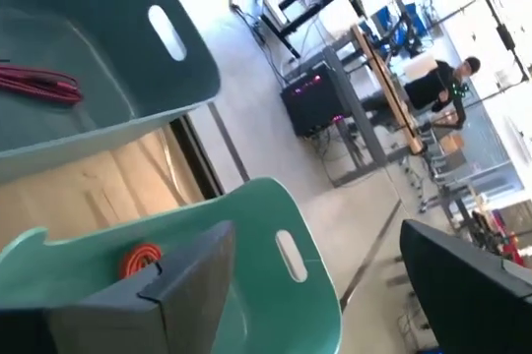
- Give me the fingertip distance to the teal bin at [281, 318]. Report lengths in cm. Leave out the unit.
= 28.6
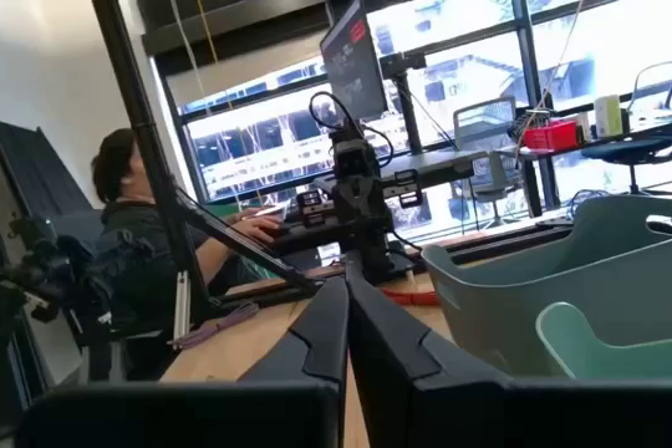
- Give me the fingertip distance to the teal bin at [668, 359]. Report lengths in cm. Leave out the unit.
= 31.2
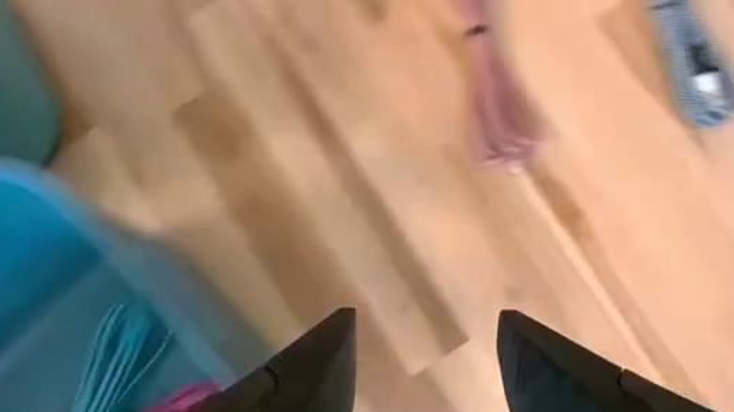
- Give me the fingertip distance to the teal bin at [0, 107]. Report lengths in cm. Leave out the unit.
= 34.4
